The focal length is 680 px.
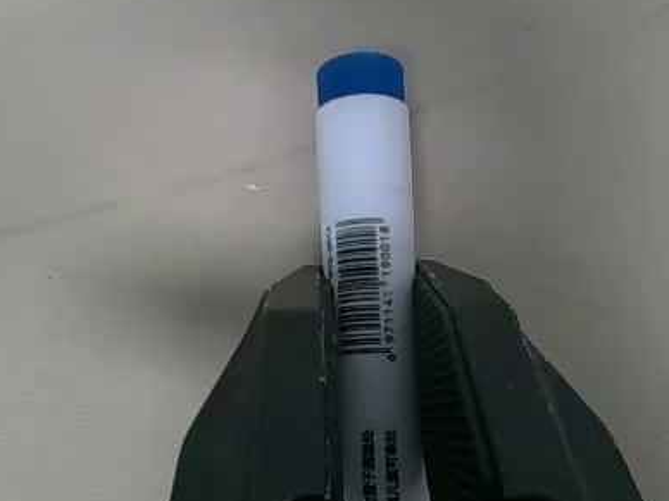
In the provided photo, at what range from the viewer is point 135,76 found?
121 mm

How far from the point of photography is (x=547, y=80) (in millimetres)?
113

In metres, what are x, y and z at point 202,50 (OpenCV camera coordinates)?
(-0.024, -0.036, 0.121)

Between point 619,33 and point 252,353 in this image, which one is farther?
point 619,33

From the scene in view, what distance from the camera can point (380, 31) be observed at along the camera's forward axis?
0.12 meters

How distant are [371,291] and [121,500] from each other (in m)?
0.05

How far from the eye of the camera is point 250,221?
0.11m

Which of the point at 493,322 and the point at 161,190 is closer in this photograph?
the point at 493,322

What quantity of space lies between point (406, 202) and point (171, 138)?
0.149 ft

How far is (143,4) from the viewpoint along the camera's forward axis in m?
0.12

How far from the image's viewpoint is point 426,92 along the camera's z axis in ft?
0.38

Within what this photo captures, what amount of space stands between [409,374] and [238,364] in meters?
0.03

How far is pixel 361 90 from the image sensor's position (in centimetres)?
9.8

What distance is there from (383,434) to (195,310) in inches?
1.51

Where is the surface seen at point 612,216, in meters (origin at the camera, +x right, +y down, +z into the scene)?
(0.043, -0.005, 0.107)

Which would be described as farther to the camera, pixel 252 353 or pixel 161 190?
pixel 161 190

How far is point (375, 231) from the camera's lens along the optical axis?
0.10 meters

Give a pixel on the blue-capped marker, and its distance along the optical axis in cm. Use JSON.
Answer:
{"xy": [362, 181], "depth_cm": 9.6}
